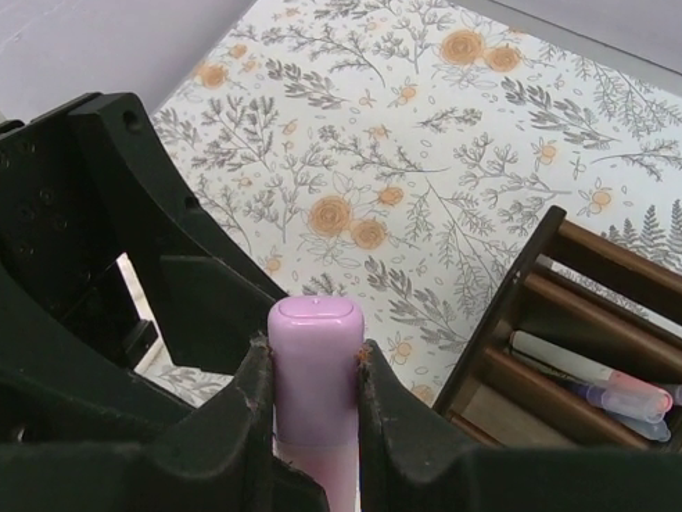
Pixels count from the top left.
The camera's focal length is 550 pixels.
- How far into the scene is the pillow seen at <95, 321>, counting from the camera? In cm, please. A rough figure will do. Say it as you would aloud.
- pillow not found
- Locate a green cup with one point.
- not in this picture
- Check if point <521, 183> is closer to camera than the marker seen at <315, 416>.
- no
